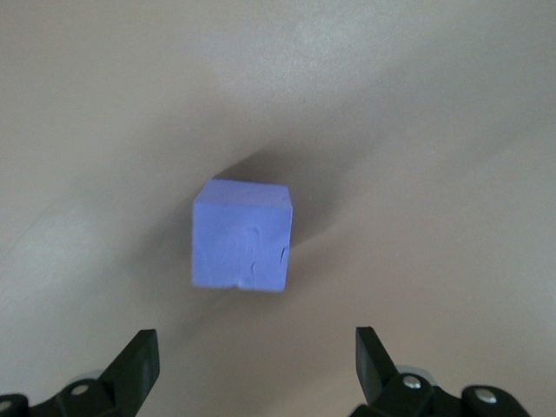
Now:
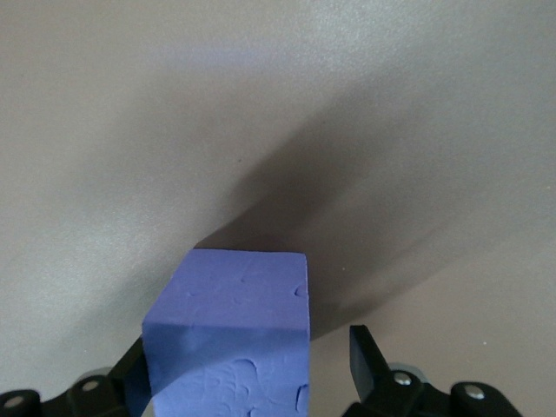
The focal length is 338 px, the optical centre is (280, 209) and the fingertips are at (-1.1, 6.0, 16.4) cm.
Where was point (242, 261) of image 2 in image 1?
[247, 185]
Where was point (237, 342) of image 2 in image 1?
[250, 217]
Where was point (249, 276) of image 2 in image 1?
[253, 191]
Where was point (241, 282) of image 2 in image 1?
[248, 194]
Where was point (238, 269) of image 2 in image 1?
[244, 189]
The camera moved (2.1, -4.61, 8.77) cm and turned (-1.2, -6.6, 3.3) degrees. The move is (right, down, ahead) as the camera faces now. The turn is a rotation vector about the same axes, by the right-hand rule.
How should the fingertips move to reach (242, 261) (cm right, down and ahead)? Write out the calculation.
In image 1: (247, 185)
Lens distortion: small
With the camera's turn undone = (247, 185) rotated by (1.2, 6.6, -3.3) degrees = (284, 179)
Parallax in y = 179 - 261 = -82 px
Pixels from centre = 179 - 209 = -30 px
Depth = (focal length * move down - pixels from centre * move ahead) / parallax = (338 * (-4.61) - (-30) * 8.77) / (-82) = (-1558.18 - (-263.1)) / (-82) = -1295.08 / (-82) = 15.8 cm
Right of the camera = (x - centre x) * depth / focal length = (242 - 280) * 15.8 / 338 = -1.8 cm
Down from the camera = (y - centre y) * depth / focal length = (261 - 209) * 15.8 / 338 = 2.4 cm
From the fingertips = (right, down, depth) - fingertips = (-1.8, 2.4, 15.8) - (-1.1, 6.0, 16.4) = (-0.7, -3.6, -0.6) cm
Is that point where the fingertips would close? no
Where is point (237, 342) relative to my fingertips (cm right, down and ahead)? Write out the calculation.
In image 1: (250, 217)
Lens distortion: small
With the camera's turn undone = (250, 217) rotated by (1.2, 6.6, -3.3) degrees = (289, 210)
Parallax in y = 210 - 342 = -132 px
Pixels from centre = 210 - 209 = 1 px
Depth = (focal length * move down - pixels from centre * move ahead) / parallax = (338 * (-4.61) - 1 * 8.77) / (-132) = (-1558.18 - 8.77) / (-132) = -1566.95 / (-132) = 11.9 cm
Right of the camera = (x - centre x) * depth / focal length = (237 - 280) * 11.9 / 338 = -1.5 cm
Down from the camera = (y - centre y) * depth / focal length = (342 - 209) * 11.9 / 338 = 4.7 cm
From the fingertips = (right, down, depth) - fingertips = (-1.5, 4.7, 11.9) - (-1.1, 6.0, 16.4) = (-0.4, -1.3, -4.5) cm
Is that point where the fingertips would close? maybe
